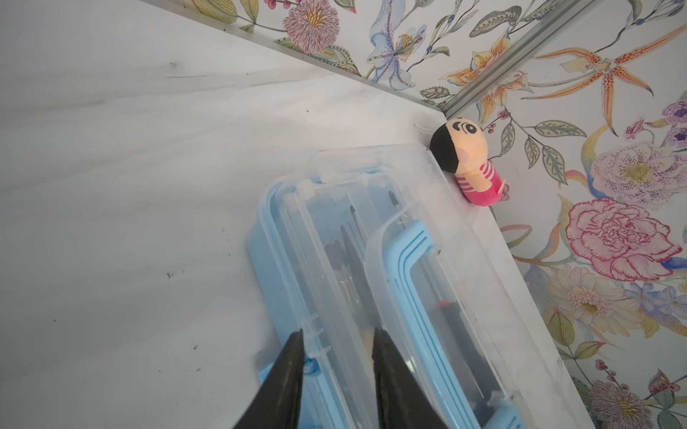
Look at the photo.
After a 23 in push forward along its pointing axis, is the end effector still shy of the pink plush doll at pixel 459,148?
No.
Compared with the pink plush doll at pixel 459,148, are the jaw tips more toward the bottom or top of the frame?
The jaw tips are closer to the bottom edge than the pink plush doll at pixel 459,148.
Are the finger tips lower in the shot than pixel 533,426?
No.
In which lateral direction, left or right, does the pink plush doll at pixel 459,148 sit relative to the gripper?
Looks like right.
